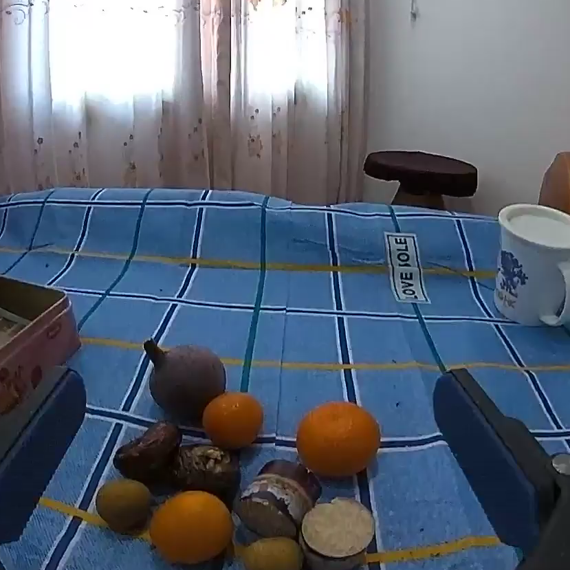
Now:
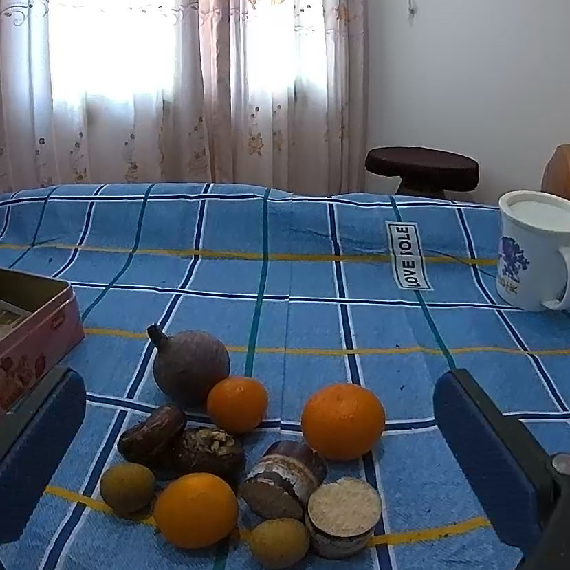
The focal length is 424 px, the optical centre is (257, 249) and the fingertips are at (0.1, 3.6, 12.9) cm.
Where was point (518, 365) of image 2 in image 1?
[514, 381]
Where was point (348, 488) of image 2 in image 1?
[342, 508]
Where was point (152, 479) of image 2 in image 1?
[148, 495]
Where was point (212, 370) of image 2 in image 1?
[207, 386]
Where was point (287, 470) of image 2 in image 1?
[282, 490]
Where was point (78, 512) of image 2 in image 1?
[74, 526]
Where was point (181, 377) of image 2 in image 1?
[176, 392]
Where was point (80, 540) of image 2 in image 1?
[77, 554]
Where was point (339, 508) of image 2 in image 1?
[333, 528]
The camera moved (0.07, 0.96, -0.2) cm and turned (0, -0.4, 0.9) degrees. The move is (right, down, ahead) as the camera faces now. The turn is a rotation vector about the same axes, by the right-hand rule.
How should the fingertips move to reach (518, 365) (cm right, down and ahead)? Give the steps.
Match in image 1: (514, 381)
Lens distortion: too large to triangulate
Depth ≈ 27.4 cm
Right of the camera ≈ 20.3 cm
Down from the camera ≈ 9.0 cm
From the fingertips = (right, down, depth) - fingertips = (20.3, 9.0, 27.4) - (0.1, 3.6, 12.9) = (20.2, 5.4, 14.5) cm
Between the fingers? no
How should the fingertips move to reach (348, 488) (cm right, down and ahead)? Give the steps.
Match in image 1: (342, 508)
Lens distortion: too large to triangulate
Depth ≈ 16.9 cm
Right of the camera ≈ 4.2 cm
Down from the camera ≈ 11.0 cm
From the fingertips = (right, down, depth) - fingertips = (4.2, 11.0, 16.9) - (0.1, 3.6, 12.9) = (4.1, 7.4, 4.0) cm
Between the fingers? no
